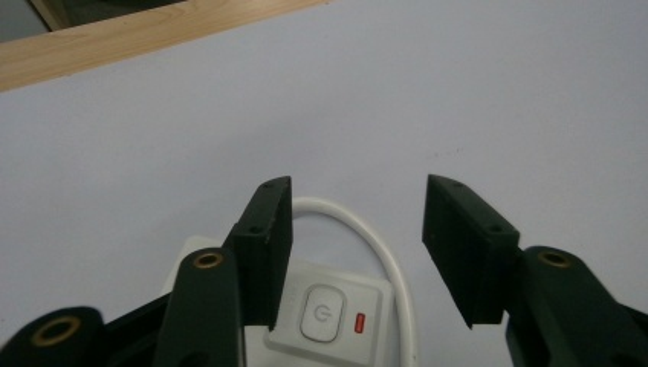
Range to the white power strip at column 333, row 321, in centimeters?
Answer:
Around 11.6 centimeters.
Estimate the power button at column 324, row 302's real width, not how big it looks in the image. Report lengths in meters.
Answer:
I'd estimate 0.013 meters.
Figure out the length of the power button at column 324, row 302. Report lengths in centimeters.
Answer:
close to 1.9 centimeters
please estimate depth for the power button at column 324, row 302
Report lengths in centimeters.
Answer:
Around 12.0 centimeters.
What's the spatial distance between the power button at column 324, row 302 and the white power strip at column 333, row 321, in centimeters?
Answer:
0.8 centimeters or so.
